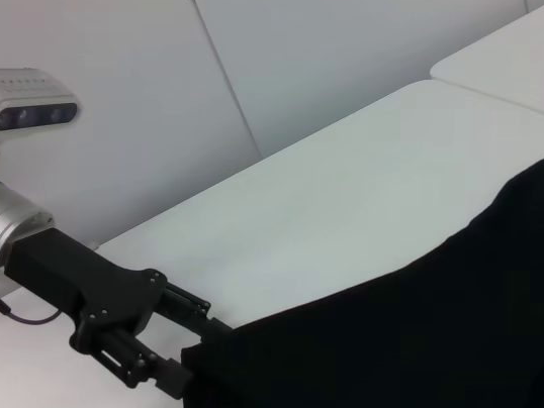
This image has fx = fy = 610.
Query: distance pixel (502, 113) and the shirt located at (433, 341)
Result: 28.4 cm
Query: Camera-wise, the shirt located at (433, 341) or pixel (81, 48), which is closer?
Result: the shirt located at (433, 341)
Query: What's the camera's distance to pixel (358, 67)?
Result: 73.3 cm
